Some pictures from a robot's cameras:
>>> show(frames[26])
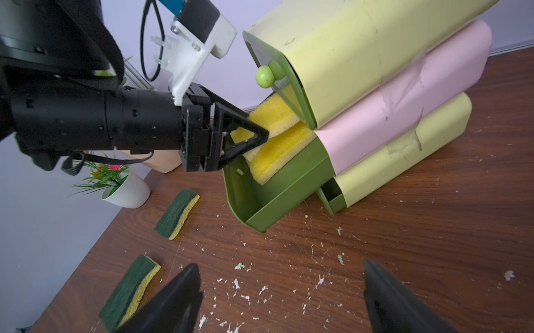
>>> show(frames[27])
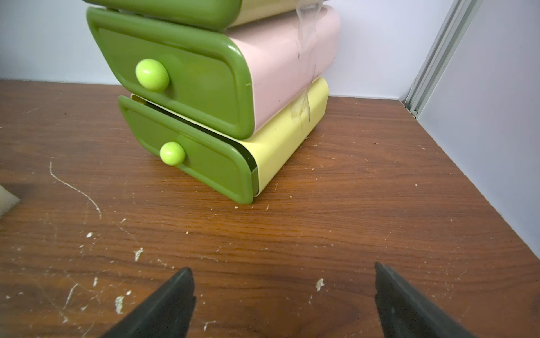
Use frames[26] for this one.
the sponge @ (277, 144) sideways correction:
Right by 8 mm
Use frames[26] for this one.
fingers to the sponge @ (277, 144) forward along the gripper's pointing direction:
207 mm
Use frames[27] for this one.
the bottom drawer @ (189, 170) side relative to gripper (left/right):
Left
